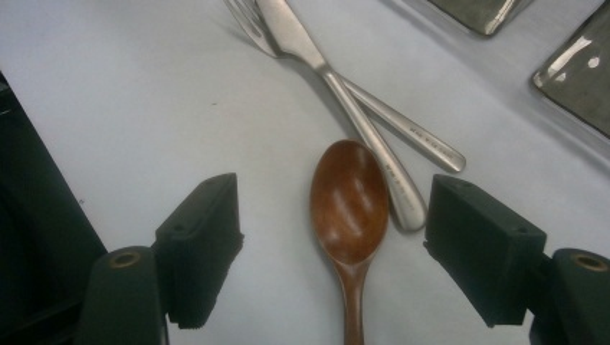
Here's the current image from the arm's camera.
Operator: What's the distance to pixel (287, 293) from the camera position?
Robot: 6.4 inches
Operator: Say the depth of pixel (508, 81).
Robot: 8.0 inches
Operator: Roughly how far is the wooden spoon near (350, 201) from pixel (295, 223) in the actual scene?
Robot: 1.3 inches
